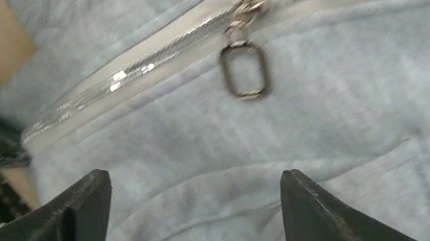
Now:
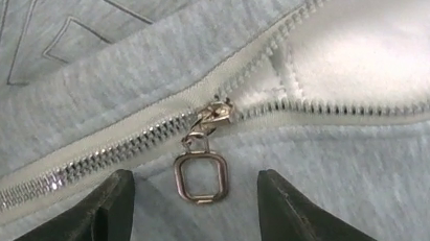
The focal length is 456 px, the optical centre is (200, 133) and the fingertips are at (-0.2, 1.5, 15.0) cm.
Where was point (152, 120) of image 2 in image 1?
[197, 19]
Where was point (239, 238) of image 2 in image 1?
[287, 131]
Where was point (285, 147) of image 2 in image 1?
[319, 33]
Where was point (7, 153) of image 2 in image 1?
[81, 63]
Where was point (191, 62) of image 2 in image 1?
out of view
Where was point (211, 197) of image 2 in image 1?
[258, 92]
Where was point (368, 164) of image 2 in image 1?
[404, 40]
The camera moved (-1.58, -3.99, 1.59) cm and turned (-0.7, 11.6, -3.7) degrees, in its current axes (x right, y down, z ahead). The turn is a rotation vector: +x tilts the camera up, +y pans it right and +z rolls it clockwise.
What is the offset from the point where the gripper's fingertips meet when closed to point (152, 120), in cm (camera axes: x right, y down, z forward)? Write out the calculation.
Match in image 1: (197, 19)
Lens distortion: small
Corrected for the turn = (197, 19) rotated by (0.7, -11.6, 3.7) degrees = (111, 8)
Disparity in y = 8 − 120 = -112 px
Pixels from centre = 8 − 133 = -125 px
Depth = (focal length × move down − pixels from centre × move ahead) / disparity = (456 × (-3.99) − (-125) × 1.59) / (-112) = (-1819.44 − (-198.75)) / (-112) = -1620.69 / (-112) = 14.5 cm
Right of the camera = (x − centre x) × depth / focal length = (152 − 200) × 14.5 / 456 = -1.5 cm
Down from the camera = (y − centre y) × depth / focal length = (120 − 133) × 14.5 / 456 = -0.4 cm
Offset = (right, down, depth) − fingertips = (-1.5, -0.4, 14.5) − (-0.2, 1.5, 15.0) = (-1.3, -1.9, -0.5) cm
If I closed now, would that point be between the fingertips? maybe
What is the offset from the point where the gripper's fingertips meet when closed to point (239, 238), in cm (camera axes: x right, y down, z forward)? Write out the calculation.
Match in image 1: (287, 131)
Lens distortion: small
Corrected for the turn = (287, 131) rotated by (0.7, -11.6, 3.7) degrees = (194, 128)
Disparity in y = 128 − 238 = -110 px
Pixels from centre = 128 − 133 = -5 px
Depth = (focal length × move down − pixels from centre × move ahead) / disparity = (456 × (-3.99) − (-5) × 1.59) / (-110) = (-1819.44 − (-7.95)) / (-110) = -1811.49 / (-110) = 16.5 cm
Right of the camera = (x − centre x) × depth / focal length = (239 − 200) × 16.5 / 456 = 1.4 cm
Down from the camera = (y − centre y) × depth / focal length = (238 − 133) × 16.5 / 456 = 3.8 cm
Offset = (right, down, depth) − fingertips = (1.4, 3.8, 16.5) − (-0.2, 1.5, 15.0) = (1.6, 2.3, 1.5) cm
If I closed now, would that point be between the fingertips? no
